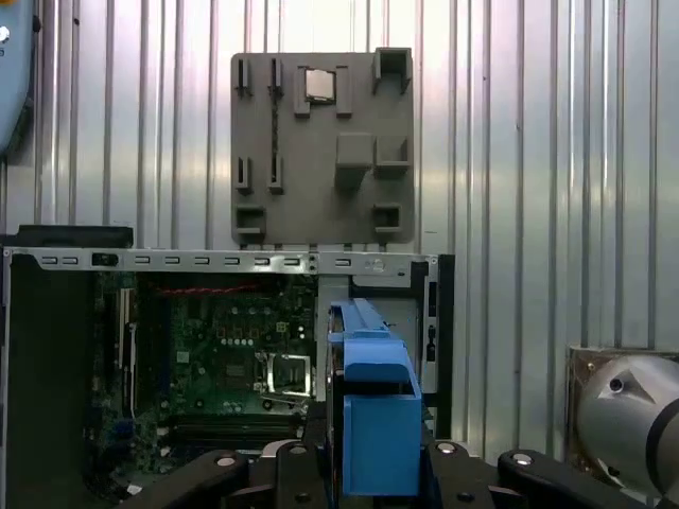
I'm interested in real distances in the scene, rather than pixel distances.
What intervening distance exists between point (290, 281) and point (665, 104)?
48.8cm

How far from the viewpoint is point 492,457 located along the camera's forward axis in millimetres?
485

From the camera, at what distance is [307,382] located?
455mm

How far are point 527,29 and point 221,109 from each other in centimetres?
37.2

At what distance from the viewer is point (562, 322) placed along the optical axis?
48.8 cm

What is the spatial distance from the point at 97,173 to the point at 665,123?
0.669m

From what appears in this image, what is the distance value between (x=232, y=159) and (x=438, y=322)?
0.300 metres

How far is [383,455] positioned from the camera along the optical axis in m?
0.111

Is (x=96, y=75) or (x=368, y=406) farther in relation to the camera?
(x=96, y=75)

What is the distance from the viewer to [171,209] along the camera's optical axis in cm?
48.4

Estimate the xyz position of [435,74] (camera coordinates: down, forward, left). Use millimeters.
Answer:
(-216, 489, -115)

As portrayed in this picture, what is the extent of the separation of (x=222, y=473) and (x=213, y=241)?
15.98 inches

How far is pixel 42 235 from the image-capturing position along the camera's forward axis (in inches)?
13.12

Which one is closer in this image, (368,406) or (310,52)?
(368,406)

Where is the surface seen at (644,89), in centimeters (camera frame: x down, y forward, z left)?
(-20.1, 49.2, -36.4)

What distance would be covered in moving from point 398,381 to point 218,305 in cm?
38.0

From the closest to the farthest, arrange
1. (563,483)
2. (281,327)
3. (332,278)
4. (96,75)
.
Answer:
(563,483) < (332,278) < (281,327) < (96,75)

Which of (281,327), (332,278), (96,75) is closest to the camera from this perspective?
(332,278)

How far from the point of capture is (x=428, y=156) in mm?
488

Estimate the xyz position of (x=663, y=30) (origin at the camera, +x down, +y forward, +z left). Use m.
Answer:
(-0.271, 0.494, -0.386)

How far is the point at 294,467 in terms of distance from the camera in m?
0.102

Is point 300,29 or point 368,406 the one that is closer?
point 368,406

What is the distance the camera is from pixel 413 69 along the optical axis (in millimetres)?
490
